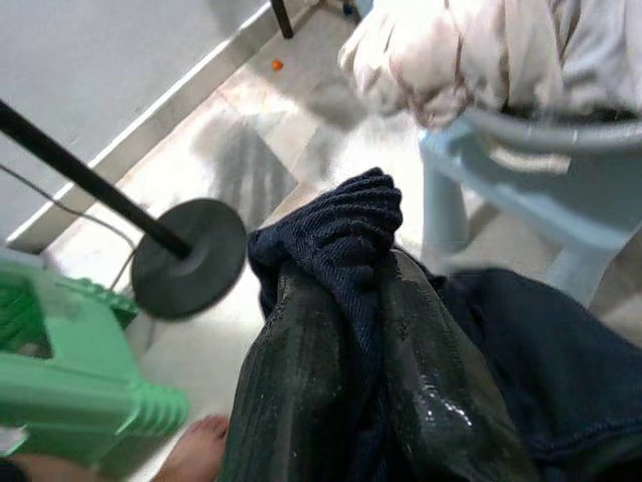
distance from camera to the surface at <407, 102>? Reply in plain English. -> Roughly 31.2 centimeters.
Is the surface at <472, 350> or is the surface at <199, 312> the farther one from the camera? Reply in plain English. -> The surface at <199, 312> lies farther out.
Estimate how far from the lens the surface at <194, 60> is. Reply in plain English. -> The surface at <194, 60> sits about 114.2 centimeters away.
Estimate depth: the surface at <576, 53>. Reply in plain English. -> 24.1 centimeters, roughly.
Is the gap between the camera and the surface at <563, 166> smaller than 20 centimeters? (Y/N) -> N
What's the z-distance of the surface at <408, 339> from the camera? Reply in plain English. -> The surface at <408, 339> sits about 6.2 centimeters away.
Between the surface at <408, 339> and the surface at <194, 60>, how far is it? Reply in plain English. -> Best guess: 126.1 centimeters.
